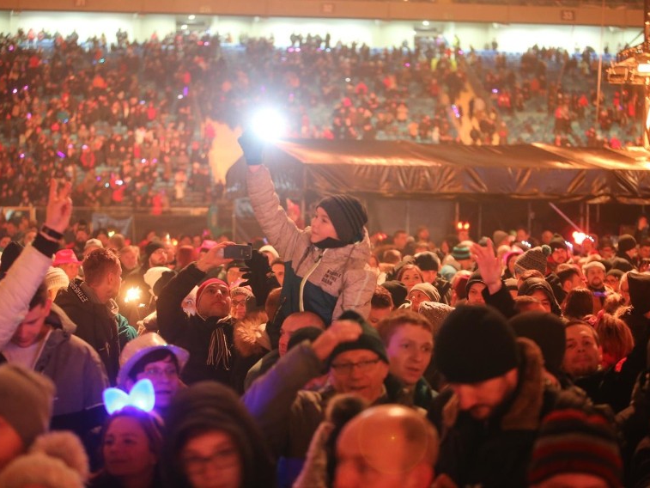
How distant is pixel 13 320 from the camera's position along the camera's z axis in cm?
426

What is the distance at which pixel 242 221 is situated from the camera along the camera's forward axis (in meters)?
20.6

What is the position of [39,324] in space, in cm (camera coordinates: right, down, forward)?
(-129, 36, 457)

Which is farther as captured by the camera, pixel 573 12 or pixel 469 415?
pixel 573 12

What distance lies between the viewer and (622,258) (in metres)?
13.9

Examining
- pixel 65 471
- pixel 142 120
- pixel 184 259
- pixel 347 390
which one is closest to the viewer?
pixel 65 471

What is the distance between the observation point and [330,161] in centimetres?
1736

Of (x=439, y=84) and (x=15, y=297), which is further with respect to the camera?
(x=439, y=84)

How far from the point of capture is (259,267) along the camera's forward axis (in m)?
7.11

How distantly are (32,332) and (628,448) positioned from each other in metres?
2.70

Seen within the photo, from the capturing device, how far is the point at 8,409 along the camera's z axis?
3.34 metres

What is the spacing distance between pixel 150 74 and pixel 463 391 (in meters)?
28.8

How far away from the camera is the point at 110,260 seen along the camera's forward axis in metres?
6.27

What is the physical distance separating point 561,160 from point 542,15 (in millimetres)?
21040

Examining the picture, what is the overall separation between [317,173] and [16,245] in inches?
384

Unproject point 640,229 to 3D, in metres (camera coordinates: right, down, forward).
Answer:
(6.23, -0.28, 20.05)

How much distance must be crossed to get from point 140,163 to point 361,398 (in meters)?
23.4

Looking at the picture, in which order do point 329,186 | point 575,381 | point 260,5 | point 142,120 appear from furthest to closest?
point 260,5
point 142,120
point 329,186
point 575,381

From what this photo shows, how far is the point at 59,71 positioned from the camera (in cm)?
3041

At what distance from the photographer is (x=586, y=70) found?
1357 inches

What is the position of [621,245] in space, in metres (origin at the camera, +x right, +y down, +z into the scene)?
(4.47, 0.02, 15.29)

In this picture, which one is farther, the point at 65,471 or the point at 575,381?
the point at 575,381

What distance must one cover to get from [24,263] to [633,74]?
19.7 meters
